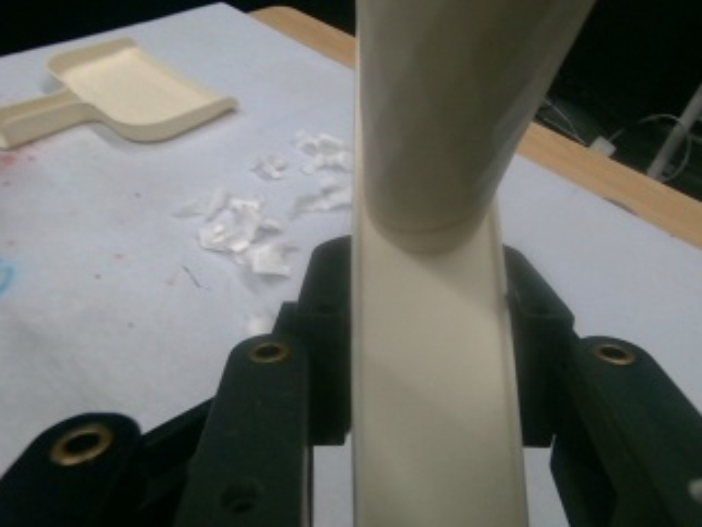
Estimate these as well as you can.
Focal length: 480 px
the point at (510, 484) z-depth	6.9 centimetres
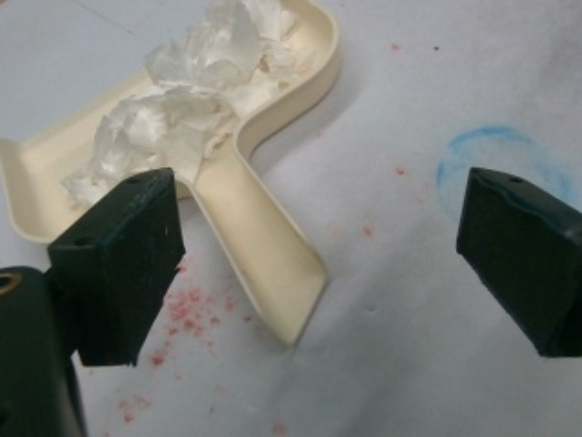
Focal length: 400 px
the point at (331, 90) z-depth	19.0 centimetres
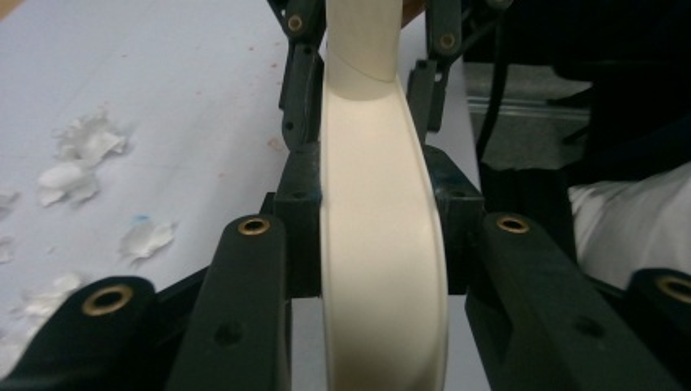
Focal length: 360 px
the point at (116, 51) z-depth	35.4 centimetres
